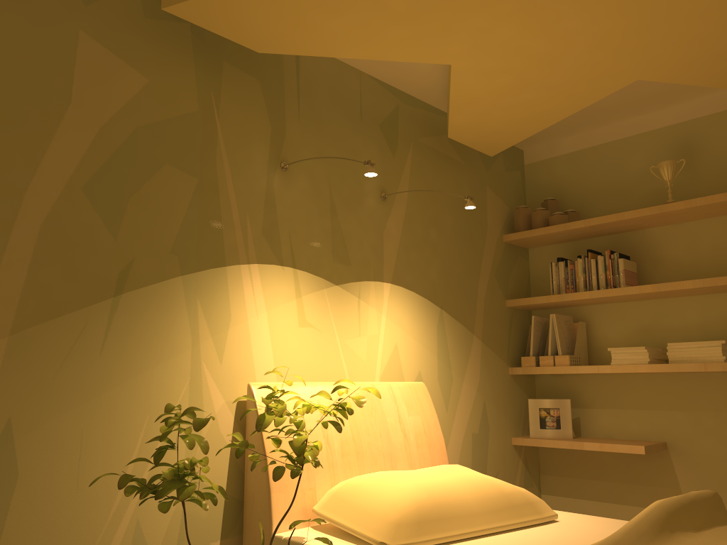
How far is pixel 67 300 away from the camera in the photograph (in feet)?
6.42

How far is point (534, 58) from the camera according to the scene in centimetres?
249

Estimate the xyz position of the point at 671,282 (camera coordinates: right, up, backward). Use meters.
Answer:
(1.53, -0.05, -3.12)

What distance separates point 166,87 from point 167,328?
2.89 ft

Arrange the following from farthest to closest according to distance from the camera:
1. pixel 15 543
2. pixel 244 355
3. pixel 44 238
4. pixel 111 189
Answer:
pixel 244 355, pixel 111 189, pixel 44 238, pixel 15 543

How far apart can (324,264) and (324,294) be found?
131 millimetres

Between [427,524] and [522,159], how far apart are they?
2.78 metres

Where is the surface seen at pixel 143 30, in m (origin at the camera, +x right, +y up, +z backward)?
(-0.79, 0.87, -2.26)

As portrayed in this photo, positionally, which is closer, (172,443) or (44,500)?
(172,443)

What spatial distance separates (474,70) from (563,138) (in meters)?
1.59

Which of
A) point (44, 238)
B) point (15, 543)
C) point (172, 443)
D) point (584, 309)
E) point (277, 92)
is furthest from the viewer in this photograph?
point (584, 309)

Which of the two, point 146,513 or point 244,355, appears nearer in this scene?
point 146,513

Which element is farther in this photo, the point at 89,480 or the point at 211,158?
the point at 211,158

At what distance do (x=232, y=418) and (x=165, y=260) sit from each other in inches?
24.7

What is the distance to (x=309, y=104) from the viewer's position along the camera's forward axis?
2.81m

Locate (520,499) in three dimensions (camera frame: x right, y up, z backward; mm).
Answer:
(564, -816, -2259)

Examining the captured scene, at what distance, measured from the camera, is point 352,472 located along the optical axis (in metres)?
2.47

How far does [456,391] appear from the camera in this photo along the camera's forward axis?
331 cm

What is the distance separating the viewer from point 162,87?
7.51 feet

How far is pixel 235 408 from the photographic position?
7.68 feet

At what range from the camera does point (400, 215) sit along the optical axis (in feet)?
10.4

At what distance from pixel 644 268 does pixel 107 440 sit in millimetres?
2881

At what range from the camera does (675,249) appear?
3.42m
